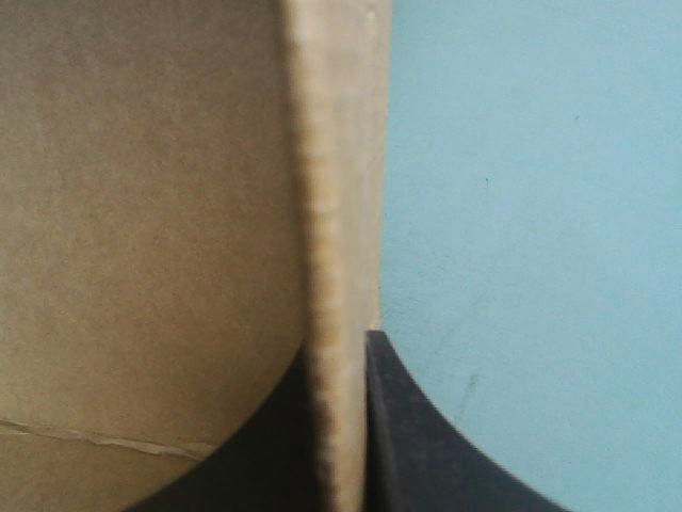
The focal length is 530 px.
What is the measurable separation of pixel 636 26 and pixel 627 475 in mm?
331

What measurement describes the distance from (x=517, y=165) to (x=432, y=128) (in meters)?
0.07

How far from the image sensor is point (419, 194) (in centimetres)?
38.8

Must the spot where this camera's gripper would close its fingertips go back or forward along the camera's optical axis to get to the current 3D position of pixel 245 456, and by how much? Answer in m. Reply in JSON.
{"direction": "back", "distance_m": 0.051}

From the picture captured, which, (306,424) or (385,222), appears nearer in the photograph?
(306,424)

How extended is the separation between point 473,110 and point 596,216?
11.8cm

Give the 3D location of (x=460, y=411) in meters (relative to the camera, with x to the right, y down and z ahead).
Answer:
(0.080, 0.119, 0.351)

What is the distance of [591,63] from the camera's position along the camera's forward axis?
411 millimetres

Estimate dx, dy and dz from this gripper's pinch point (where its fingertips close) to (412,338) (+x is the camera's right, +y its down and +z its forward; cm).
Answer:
(4.9, 4.2, 24.1)

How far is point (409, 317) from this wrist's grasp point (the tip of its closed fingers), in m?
0.25

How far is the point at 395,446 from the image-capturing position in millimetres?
75

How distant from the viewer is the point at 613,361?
35.9cm

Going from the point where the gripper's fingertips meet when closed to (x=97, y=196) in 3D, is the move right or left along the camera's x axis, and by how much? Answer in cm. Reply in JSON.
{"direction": "left", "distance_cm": 8.1}

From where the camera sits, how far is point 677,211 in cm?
38.3

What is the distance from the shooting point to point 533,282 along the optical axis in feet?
1.22

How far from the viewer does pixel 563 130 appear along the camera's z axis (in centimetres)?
39.9

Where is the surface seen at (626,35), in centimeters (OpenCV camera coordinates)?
(22.4, -15.3, 41.6)

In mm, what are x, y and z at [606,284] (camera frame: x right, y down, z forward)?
(187, 37, 371)

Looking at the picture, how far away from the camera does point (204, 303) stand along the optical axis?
0.18m

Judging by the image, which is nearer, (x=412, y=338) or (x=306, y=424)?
(x=306, y=424)

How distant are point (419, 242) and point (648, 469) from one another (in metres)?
0.21

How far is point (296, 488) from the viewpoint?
0.212 feet

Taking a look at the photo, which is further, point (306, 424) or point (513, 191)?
point (513, 191)

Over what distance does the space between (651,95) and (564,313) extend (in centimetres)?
18.3

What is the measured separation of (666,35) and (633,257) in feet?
0.60
